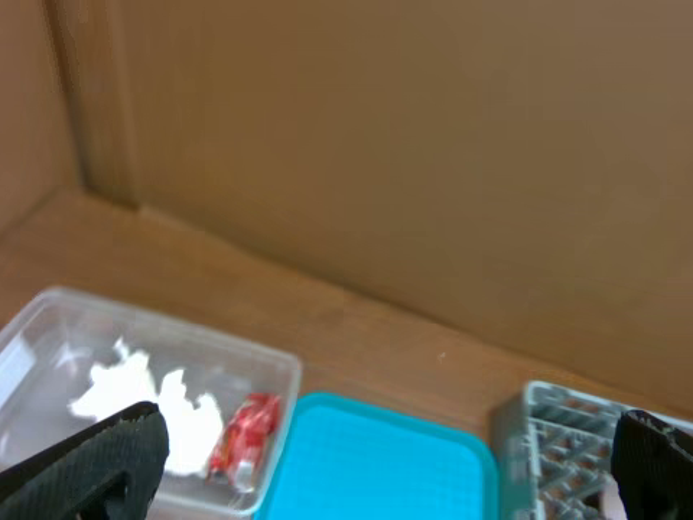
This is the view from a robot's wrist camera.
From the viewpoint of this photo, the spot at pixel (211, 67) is 58.4 centimetres away.
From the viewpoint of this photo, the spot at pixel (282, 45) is 53.6 centimetres away.
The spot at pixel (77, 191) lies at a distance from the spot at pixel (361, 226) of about 47.8 centimetres.
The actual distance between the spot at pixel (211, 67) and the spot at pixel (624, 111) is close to 47.7 centimetres.
